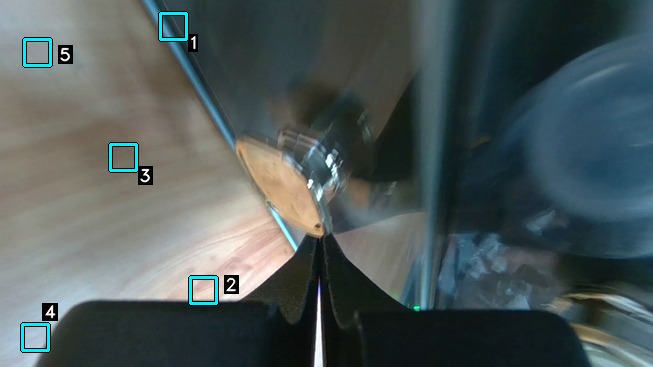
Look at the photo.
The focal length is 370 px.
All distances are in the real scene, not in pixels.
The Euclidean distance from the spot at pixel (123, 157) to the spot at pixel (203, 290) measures 0.078 m.
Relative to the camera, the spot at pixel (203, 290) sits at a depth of 0.160 m.
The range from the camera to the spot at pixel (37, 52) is 0.079 m.
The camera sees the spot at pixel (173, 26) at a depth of 0.102 m.
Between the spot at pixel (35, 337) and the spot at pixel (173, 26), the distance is 0.098 m.
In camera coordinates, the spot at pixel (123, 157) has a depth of 0.105 m.
